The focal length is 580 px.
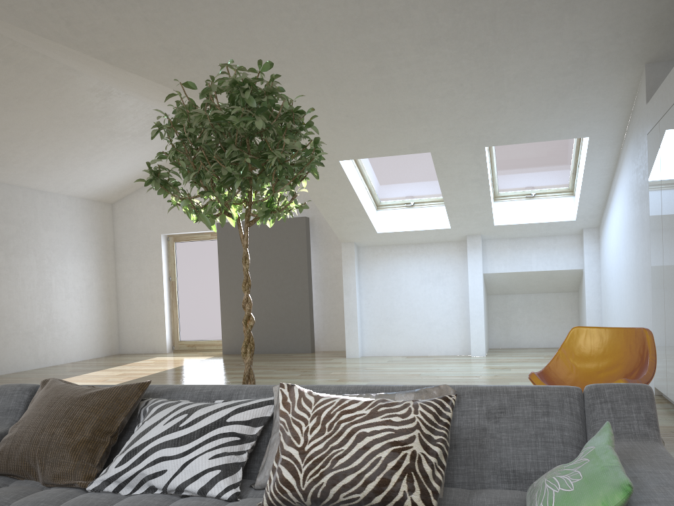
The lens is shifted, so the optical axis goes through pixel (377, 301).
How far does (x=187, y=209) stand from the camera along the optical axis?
8.29 feet

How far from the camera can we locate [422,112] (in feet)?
18.9

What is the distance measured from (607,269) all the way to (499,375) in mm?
2081

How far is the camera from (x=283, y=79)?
17.7 feet

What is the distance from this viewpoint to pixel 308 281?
9583 millimetres

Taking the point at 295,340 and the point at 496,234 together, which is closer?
the point at 496,234

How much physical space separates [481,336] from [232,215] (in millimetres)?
6201

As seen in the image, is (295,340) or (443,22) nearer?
(443,22)

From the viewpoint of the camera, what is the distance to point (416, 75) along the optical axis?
5273 millimetres

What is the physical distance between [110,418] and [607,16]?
4539 mm

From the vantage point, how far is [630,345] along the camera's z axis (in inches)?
143

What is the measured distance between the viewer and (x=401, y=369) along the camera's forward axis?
7.25 meters

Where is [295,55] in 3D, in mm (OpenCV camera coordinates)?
(-713, -2152, 5105)

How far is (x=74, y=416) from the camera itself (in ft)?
6.67

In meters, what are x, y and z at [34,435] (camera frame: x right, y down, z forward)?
(-1.19, 0.46, 2.02)

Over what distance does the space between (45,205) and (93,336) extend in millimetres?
2331

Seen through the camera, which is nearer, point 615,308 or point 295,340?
point 615,308

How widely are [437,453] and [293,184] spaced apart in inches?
59.1

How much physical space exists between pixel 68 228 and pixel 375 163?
222 inches

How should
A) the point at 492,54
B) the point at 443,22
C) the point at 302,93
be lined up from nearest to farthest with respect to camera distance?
the point at 443,22
the point at 492,54
the point at 302,93

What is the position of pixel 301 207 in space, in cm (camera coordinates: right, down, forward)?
(-35, -43, 268)

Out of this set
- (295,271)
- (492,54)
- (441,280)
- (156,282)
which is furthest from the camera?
(156,282)

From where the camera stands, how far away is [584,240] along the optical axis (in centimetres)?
788
